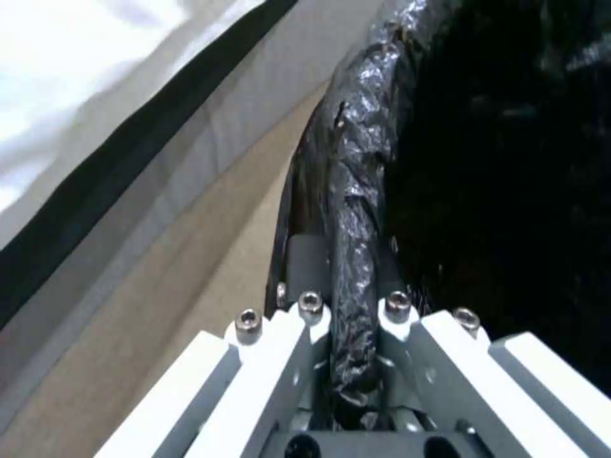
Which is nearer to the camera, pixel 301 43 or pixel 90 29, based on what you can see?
pixel 90 29

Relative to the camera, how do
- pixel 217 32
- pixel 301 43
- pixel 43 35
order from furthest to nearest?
pixel 301 43, pixel 217 32, pixel 43 35

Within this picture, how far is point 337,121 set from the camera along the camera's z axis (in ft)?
0.375

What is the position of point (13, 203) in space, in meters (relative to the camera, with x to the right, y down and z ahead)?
(-0.205, -0.013, 0.217)

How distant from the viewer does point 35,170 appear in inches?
8.68

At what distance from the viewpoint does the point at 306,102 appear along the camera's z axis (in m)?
0.738

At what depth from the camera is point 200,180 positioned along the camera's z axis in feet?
1.906

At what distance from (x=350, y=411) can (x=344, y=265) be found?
32mm

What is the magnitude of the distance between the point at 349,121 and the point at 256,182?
1.729ft

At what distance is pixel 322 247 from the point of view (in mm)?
111

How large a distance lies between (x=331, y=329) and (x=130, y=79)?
0.254 m

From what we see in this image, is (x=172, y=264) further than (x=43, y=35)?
Yes

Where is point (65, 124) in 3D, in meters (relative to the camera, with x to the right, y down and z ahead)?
(-0.174, -0.056, 0.224)

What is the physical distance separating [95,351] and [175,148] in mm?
262

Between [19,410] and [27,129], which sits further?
[19,410]

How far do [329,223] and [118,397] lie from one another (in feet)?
1.519

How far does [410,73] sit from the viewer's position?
0.126 metres

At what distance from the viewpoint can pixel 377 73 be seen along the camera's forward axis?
4.70 inches

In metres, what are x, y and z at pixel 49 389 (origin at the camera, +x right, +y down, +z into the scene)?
(-0.362, 0.172, 0.436)

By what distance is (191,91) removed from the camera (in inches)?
15.90

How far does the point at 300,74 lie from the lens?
2.216 feet

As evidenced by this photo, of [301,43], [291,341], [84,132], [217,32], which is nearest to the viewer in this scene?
[291,341]

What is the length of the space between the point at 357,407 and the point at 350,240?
3.7 cm
